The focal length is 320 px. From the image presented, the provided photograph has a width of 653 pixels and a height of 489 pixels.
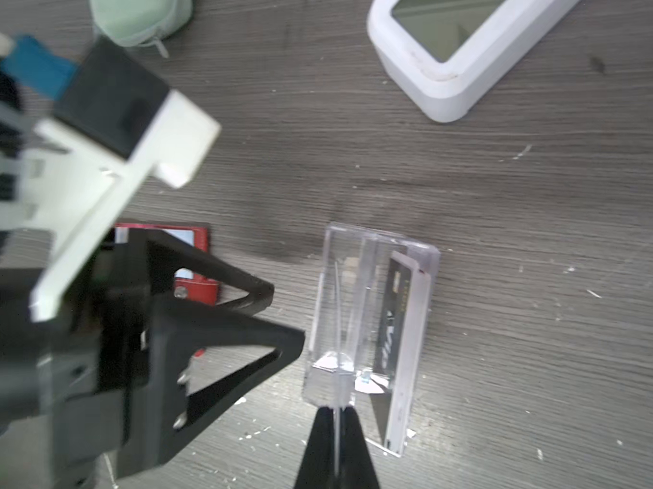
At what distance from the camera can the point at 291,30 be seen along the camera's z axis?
25.4 centimetres

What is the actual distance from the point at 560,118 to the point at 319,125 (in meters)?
0.159

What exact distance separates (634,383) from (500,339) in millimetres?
71

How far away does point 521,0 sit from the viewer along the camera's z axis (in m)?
0.148

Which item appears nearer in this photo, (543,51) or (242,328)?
(242,328)

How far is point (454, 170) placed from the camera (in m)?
0.206

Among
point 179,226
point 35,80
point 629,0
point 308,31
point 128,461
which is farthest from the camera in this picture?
point 179,226

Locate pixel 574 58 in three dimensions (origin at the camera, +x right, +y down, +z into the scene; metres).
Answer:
(0.146, -0.102, 0.178)

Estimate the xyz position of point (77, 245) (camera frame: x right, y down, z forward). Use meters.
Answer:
(-0.085, 0.000, 0.118)

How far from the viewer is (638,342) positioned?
0.556 ft

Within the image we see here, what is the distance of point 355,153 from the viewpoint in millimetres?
235

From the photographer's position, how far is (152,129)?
11.6 centimetres

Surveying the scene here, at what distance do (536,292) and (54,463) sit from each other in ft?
0.774

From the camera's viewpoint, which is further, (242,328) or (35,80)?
(242,328)

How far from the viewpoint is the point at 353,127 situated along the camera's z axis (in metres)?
0.235

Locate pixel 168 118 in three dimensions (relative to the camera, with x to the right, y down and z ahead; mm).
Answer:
(-55, -42, 117)

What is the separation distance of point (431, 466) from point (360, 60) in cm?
27.1

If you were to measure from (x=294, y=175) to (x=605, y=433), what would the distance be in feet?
0.832

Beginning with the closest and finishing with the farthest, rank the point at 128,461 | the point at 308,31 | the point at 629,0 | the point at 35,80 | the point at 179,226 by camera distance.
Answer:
the point at 35,80
the point at 128,461
the point at 629,0
the point at 308,31
the point at 179,226

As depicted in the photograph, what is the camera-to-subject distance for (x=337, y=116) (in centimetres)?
23.9

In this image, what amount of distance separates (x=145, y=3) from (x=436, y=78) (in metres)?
0.242

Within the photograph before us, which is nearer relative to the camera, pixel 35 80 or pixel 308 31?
pixel 35 80

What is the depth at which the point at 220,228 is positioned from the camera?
0.937 ft
